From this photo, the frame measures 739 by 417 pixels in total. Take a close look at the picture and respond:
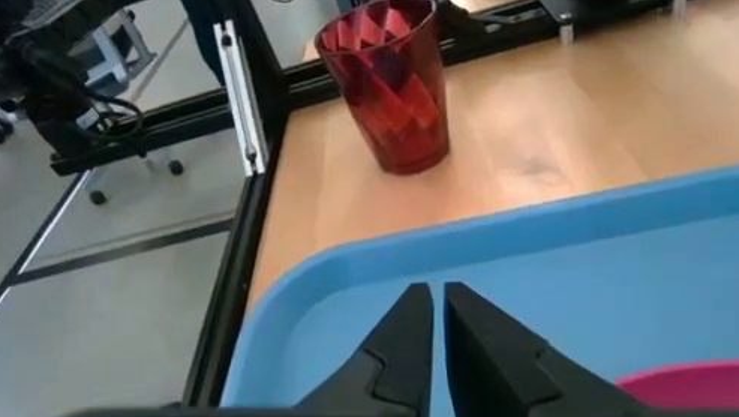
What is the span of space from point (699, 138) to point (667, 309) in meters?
0.15

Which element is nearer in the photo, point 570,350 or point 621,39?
point 570,350

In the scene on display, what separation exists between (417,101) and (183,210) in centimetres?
195.5

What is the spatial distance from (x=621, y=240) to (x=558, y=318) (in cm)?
6.7

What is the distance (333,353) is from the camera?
0.908ft

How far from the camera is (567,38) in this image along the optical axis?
1.527 ft

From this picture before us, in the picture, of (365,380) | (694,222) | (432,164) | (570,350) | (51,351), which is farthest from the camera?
(51,351)

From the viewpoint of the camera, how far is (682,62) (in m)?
0.39

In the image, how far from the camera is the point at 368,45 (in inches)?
14.99

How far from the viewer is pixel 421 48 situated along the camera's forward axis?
32.9 centimetres

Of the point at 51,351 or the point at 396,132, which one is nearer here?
the point at 396,132

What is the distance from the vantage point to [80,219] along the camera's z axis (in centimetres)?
232.9

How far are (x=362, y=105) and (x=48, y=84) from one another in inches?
14.37

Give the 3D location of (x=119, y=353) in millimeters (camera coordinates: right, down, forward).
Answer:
(-802, 465, 1567)

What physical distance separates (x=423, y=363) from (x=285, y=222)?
33.0 centimetres

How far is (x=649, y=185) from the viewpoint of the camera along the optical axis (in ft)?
0.89

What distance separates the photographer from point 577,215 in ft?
0.91

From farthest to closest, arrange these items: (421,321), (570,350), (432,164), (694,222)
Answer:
1. (432,164)
2. (694,222)
3. (570,350)
4. (421,321)

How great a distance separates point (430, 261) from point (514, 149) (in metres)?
0.13

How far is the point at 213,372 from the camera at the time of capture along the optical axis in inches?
11.31

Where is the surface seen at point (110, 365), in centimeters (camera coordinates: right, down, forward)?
(-81.2, 49.3, 153.2)

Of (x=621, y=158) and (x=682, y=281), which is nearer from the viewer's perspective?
(x=682, y=281)

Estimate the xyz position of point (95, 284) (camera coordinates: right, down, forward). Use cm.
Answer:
(-105.9, 29.4, 190.2)
